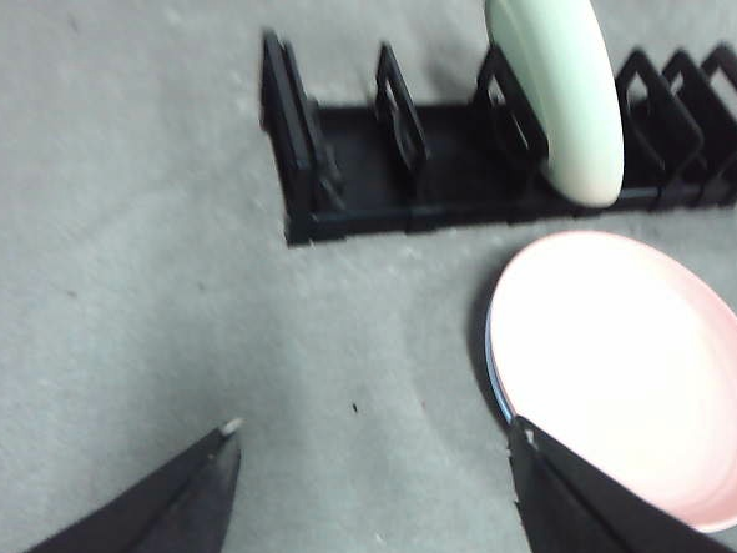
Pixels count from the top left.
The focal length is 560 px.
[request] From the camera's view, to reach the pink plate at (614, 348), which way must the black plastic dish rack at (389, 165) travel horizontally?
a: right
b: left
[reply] a: right
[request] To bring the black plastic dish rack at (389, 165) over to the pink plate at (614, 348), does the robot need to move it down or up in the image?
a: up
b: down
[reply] b: down
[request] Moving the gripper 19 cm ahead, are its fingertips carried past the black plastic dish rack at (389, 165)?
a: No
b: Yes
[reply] a: No
